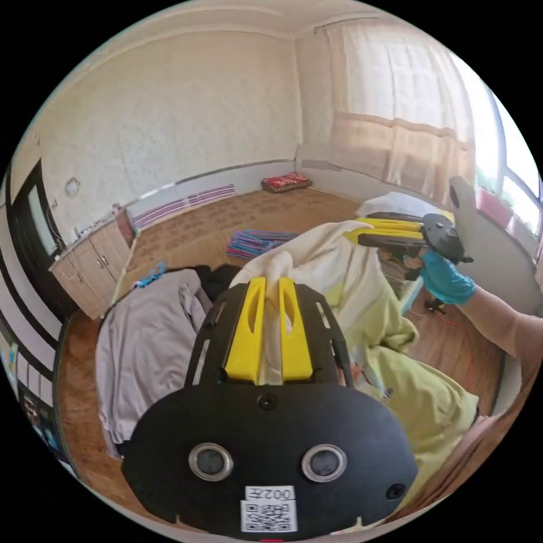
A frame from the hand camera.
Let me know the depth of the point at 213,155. Around 161.5cm.
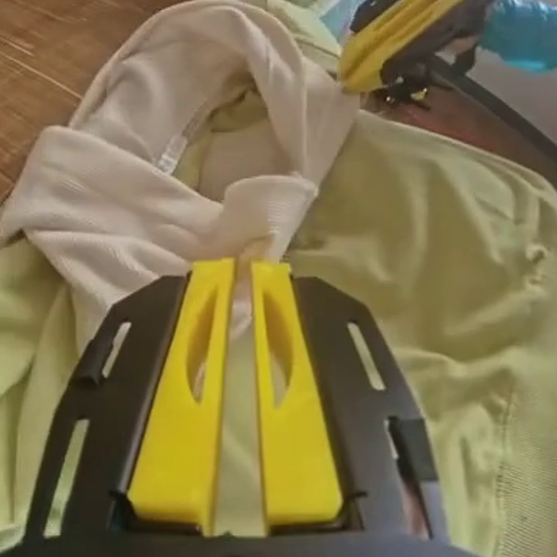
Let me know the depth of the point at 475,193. Around 32.9cm.
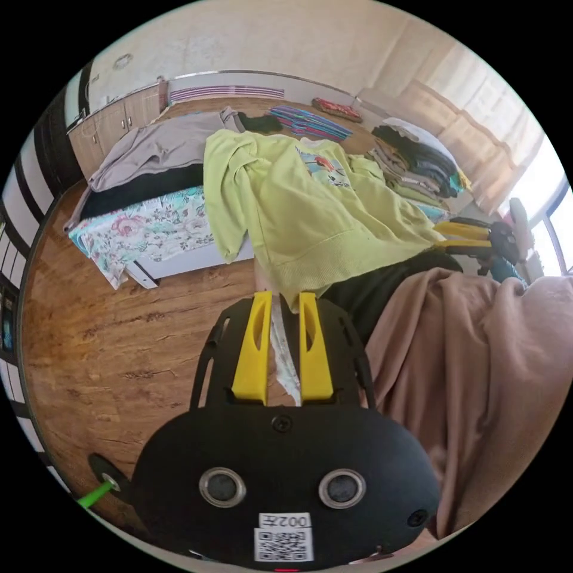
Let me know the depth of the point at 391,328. Around 17.1cm.
